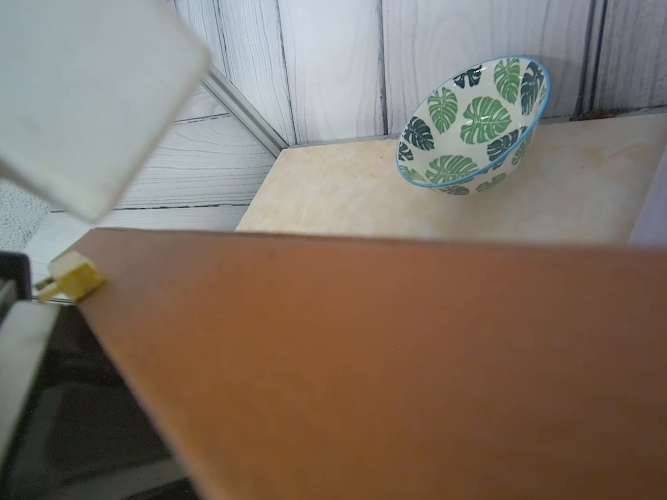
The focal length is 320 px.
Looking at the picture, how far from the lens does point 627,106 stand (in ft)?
0.836

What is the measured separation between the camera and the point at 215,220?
57.7cm

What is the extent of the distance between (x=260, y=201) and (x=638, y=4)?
18.97 inches

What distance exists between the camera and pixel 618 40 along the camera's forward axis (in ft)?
0.755

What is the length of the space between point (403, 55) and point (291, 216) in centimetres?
24.3

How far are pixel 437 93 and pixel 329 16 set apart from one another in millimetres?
137

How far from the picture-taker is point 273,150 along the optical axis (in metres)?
0.585

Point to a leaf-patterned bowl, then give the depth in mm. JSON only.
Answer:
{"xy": [471, 124], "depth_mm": 306}

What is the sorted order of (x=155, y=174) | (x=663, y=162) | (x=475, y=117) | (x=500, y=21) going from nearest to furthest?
(x=663, y=162), (x=500, y=21), (x=475, y=117), (x=155, y=174)

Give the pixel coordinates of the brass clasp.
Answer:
(72, 281)

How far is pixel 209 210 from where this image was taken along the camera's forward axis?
0.570 metres

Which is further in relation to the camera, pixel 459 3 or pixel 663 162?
pixel 459 3

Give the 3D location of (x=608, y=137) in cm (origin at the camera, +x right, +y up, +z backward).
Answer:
(20.7, 7.8, -24.4)

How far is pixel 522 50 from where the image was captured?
0.269 metres

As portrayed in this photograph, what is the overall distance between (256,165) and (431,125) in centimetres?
36.5

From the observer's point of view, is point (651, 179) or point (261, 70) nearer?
point (651, 179)

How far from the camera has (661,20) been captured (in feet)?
0.695

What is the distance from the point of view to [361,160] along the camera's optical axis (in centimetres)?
43.6

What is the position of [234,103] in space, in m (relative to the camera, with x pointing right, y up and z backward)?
(-0.161, 0.217, -0.534)
